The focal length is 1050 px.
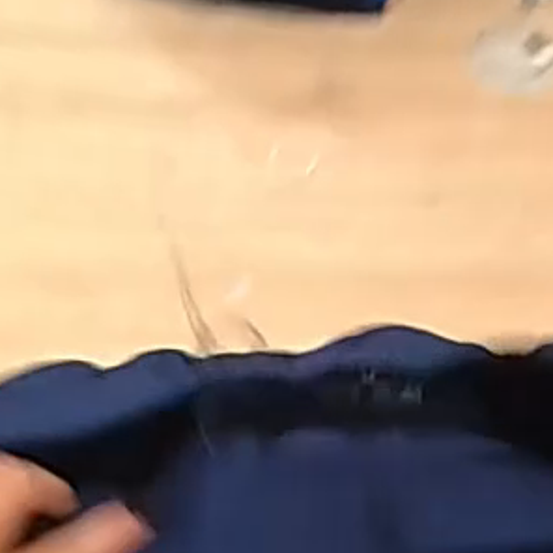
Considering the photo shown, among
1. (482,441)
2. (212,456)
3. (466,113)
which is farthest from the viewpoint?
(466,113)

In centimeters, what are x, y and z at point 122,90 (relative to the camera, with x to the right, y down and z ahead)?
(-10.1, -12.1, 72.1)

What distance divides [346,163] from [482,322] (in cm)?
14.2

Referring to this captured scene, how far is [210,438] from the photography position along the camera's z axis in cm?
39.5

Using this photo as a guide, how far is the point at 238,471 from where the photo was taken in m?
0.40

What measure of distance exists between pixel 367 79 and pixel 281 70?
0.06 m

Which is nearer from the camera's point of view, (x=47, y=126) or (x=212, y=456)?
(x=212, y=456)

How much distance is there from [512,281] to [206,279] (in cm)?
18.3

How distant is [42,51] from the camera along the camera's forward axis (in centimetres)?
74.6

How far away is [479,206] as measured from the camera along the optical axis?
0.66 m

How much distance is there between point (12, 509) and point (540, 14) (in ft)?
1.82

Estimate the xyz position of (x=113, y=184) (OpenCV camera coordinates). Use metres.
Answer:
(-0.101, -0.056, 0.673)

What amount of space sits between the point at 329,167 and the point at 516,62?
16.2cm

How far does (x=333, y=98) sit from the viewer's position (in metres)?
0.71

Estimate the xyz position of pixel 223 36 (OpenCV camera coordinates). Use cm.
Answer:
(-3.5, -16.2, 74.4)

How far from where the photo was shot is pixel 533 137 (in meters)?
0.69

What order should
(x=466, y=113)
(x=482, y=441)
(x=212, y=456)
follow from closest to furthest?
1. (x=212, y=456)
2. (x=482, y=441)
3. (x=466, y=113)

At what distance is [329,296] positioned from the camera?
0.62 metres

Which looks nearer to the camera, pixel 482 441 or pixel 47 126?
pixel 482 441

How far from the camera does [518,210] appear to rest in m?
0.66

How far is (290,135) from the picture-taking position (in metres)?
0.69

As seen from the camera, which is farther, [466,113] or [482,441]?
[466,113]

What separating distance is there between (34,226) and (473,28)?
1.091 ft
